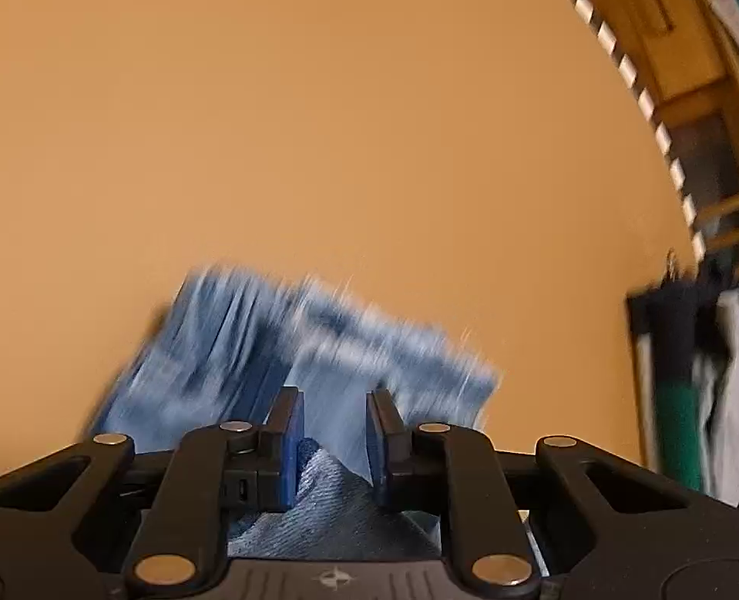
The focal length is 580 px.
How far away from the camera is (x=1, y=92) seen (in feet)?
0.72

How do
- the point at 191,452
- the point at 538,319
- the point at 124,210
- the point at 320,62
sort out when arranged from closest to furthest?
1. the point at 191,452
2. the point at 124,210
3. the point at 320,62
4. the point at 538,319

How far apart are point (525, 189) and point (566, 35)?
0.22 meters

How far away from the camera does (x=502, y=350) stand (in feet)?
1.27

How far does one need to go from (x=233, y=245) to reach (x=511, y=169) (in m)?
0.24

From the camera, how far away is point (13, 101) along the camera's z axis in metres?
0.23

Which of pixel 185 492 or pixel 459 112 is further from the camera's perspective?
pixel 459 112

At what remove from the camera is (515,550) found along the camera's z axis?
6.7 cm

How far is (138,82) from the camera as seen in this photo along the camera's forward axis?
0.867ft

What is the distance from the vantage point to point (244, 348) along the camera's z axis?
0.23 meters

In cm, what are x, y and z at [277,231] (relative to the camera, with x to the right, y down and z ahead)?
(-4.8, -3.6, 30.1)

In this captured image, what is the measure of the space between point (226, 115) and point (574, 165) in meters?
0.32

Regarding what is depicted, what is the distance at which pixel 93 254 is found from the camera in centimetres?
24.1

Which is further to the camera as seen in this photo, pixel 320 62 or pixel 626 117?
pixel 626 117

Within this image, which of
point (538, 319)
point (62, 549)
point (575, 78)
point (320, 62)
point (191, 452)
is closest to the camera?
point (62, 549)

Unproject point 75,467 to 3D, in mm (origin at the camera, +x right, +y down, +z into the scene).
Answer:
(-49, 29, 86)

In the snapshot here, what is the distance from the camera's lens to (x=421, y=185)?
14.44 inches

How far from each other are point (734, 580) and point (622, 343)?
1.545 ft

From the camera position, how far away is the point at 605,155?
20.65 inches

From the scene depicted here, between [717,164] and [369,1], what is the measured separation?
2.700 feet

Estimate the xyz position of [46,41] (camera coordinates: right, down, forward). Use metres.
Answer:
(-0.161, -0.128, 0.236)

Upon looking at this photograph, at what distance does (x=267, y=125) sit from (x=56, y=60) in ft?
0.40

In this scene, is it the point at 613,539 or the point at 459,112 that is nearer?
the point at 613,539
